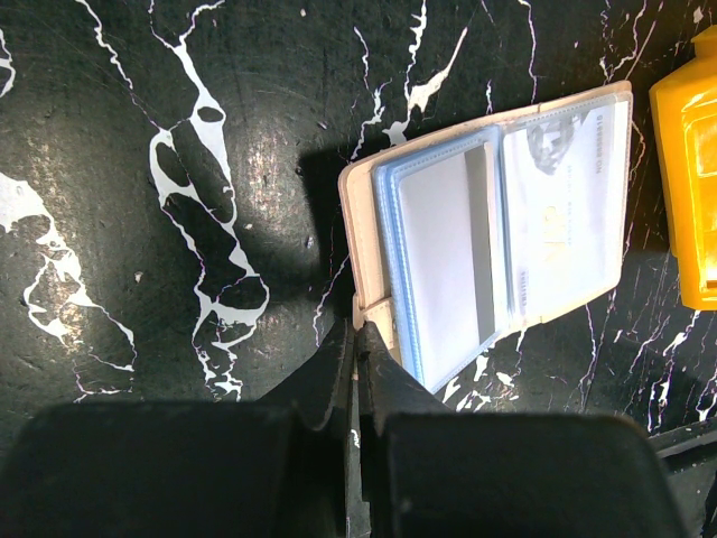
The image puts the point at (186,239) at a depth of 0.144 m.
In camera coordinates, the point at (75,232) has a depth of 0.131 m.
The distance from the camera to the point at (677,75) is 0.188 m.
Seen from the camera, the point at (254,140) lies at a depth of 0.143 m.
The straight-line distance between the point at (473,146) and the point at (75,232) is 0.136 m.
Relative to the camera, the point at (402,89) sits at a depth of 0.157 m.
